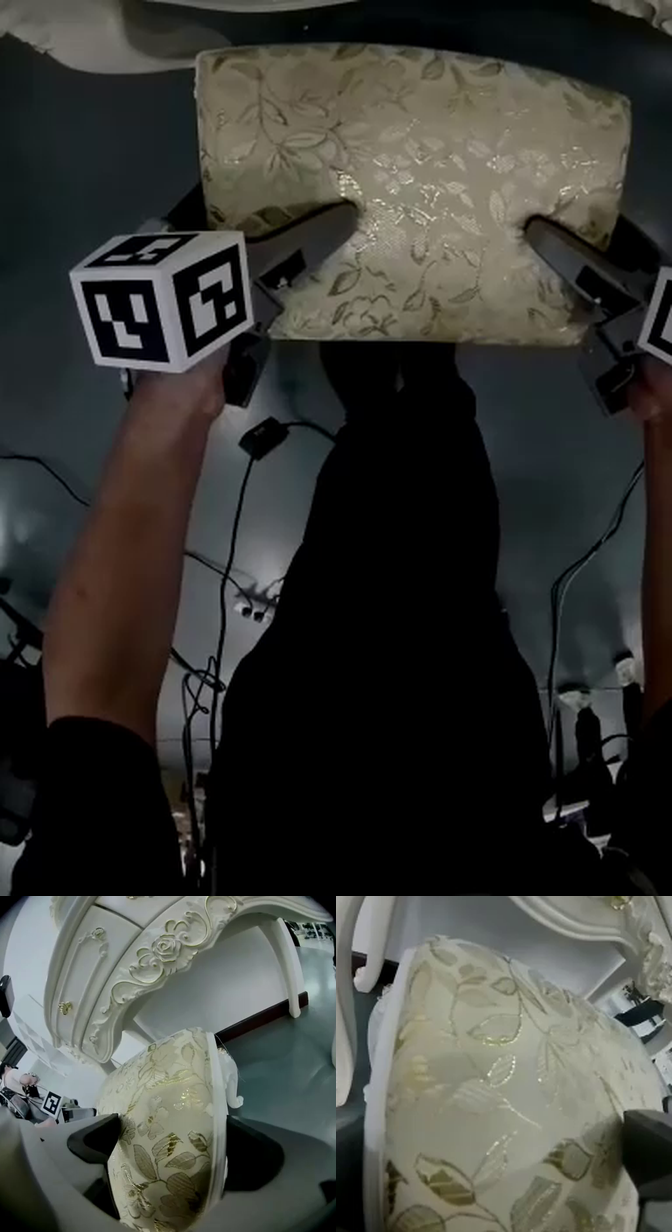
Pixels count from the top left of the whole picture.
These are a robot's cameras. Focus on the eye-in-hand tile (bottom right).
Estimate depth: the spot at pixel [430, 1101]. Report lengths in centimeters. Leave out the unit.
8.5
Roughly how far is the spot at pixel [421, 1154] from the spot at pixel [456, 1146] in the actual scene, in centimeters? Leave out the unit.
1.5
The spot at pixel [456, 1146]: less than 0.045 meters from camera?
no
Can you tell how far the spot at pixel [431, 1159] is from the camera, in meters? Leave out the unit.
0.078
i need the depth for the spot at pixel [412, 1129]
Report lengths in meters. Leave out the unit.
0.078
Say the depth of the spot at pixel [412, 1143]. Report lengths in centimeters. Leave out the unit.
7.6
